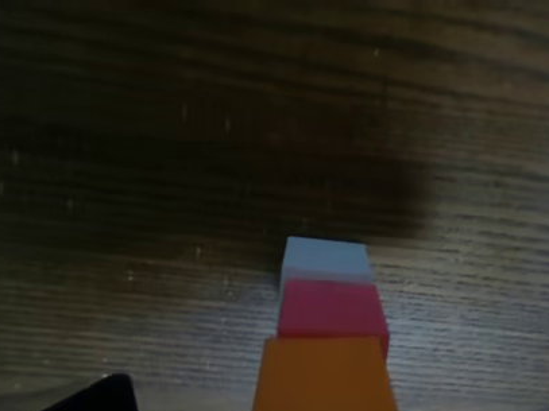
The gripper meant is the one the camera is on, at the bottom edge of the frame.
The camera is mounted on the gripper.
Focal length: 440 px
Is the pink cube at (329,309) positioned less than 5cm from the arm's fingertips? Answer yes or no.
yes

